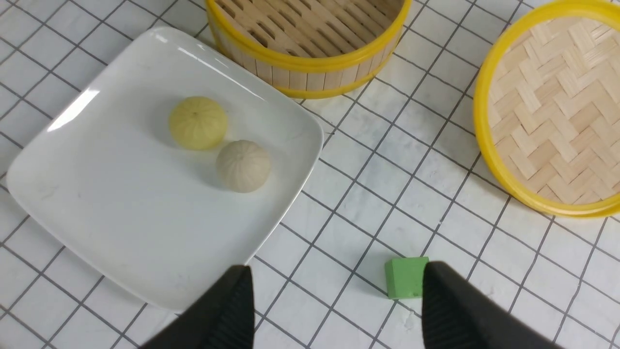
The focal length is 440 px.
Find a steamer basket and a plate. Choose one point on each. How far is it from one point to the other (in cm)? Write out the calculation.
Steamer basket: at (315, 45), depth ≈ 47.7 cm
Plate: at (123, 193), depth ≈ 43.3 cm
Difference across the image ≈ 24.6 cm
Depth difference = 47.7 - 43.3 = 4.4 cm
Straight-line distance = sqrt(difference across the image^2 + depth difference^2) = sqrt(24.6^2 + 4.4^2) = 25.0 cm
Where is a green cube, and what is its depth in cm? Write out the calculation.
Position in the image: (403, 268)
Edges: (406, 258), (409, 297)
Span in pixels = sqrt((409 - 406)^2 + (297 - 258)^2) = 39 px
Actual span ≈ 3.4 cm
Distance = focal length * actual span / span in pixels = 440 * 3.4 / 39 = 38.4 cm
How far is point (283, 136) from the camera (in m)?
0.460
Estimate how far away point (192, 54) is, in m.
0.482
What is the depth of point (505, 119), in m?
0.473
